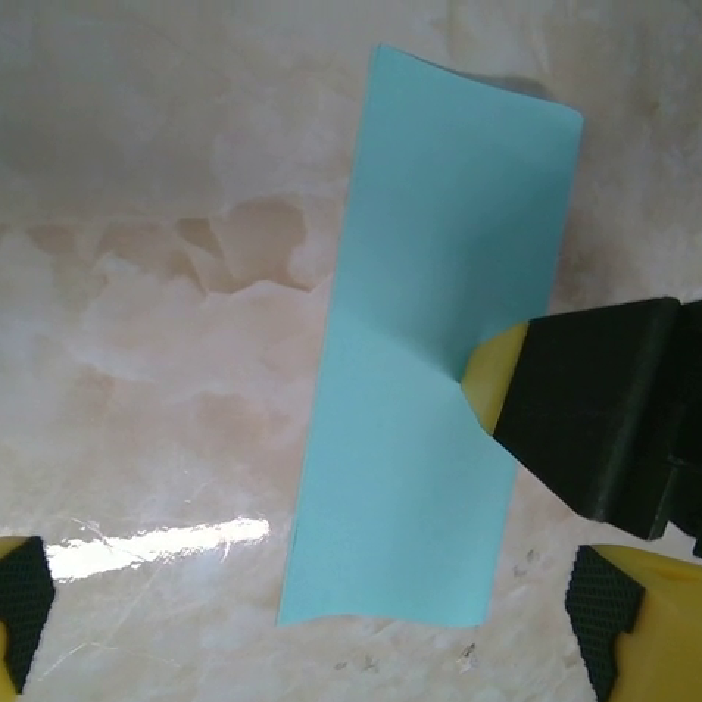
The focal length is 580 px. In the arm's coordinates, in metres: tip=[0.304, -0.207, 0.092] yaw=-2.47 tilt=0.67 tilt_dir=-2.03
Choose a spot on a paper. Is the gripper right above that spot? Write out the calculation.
Paper: at (464, 162)
Where the gripper would land: (139, 440)
Offset right in the image ~ 0.120 m
Offset up in the image ~ 0.081 m
Image right, in the arm's axes = (cos(yaw), sin(yaw)) = (cos(-2.47), sin(-2.47)) = (-0.783, -0.622)
Image up, in the arm's axes = (-sin(yaw), cos(yaw)) = (0.622, -0.783)
Move = offset right * image right + offset up * image up = 0.120 * (-0.783, -0.622) + 0.081 * (0.622, -0.783) = (-0.044, -0.138) m
Goal = tip + move = (0.304, -0.207) + (-0.044, -0.138) = (0.260, -0.345) m
Distance to move = sqrt((-0.044)**2 + (-0.138)**2) = 0.145 m
Lined up (within 0.02 m)? 0.145 >= 0.02, so no
